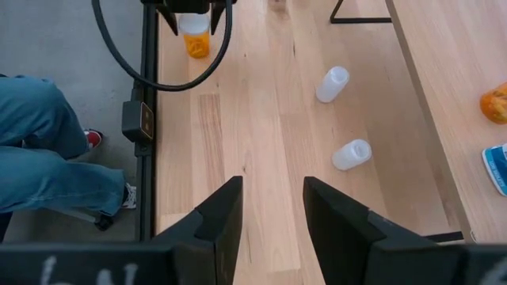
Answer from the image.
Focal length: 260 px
wondering how long the small bottle at 335,80 is
(Unit: m)
0.064
The small bottle at 335,80 is how far from the camera, in m?
0.375
How far is the white cap at 194,22 from where the picture was taken, in m?
0.374
Judging by the image, how wide do you think the small bottle at 335,80 is, in m?
0.031
